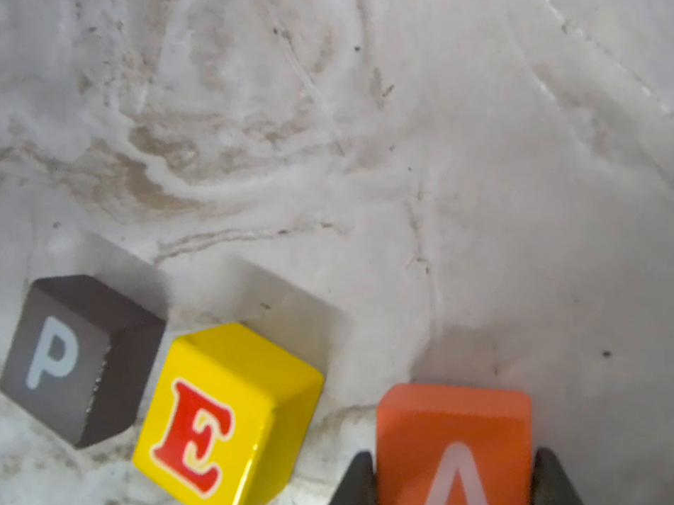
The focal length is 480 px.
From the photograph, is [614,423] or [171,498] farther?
[171,498]

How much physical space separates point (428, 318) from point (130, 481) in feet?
0.307

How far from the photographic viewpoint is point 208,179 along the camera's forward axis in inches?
5.34

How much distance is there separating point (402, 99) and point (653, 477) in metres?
0.091

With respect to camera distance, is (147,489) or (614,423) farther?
(147,489)

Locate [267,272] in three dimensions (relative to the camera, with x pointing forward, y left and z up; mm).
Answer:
(127, 16, -4)

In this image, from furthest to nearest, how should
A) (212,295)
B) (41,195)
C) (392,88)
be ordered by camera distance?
(41,195) → (212,295) → (392,88)

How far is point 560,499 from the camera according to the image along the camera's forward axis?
0.076 metres

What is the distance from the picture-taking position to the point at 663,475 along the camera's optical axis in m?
0.084

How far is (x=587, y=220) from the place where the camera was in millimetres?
89

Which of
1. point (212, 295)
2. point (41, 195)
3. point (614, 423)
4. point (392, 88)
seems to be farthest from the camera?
point (41, 195)

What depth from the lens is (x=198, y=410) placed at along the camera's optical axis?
112 mm

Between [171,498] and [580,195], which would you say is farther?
[171,498]

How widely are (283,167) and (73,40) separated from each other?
0.081 m

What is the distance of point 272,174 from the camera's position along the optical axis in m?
0.126

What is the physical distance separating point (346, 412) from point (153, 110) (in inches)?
3.63

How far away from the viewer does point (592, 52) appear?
87mm

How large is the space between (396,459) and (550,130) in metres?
0.068

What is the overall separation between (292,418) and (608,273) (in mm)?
73

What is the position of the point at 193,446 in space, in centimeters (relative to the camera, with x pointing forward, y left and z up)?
(11.3, 2.7, -3.7)

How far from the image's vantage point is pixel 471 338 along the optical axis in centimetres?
10.2

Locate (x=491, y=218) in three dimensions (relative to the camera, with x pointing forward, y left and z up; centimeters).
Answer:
(9.9, -3.4, 0.7)

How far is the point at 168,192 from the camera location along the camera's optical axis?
0.142 metres
